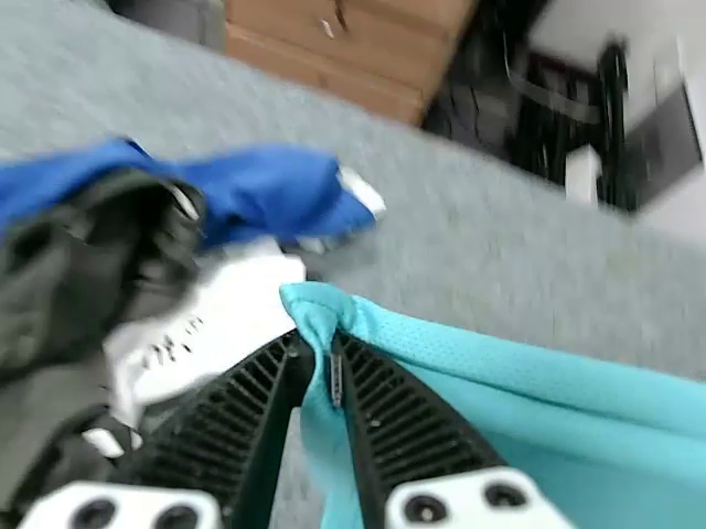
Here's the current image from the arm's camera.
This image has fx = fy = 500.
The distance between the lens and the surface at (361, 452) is 0.09 m.
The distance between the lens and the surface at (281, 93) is 0.49 m.
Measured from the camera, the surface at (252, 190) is 0.37 m away.
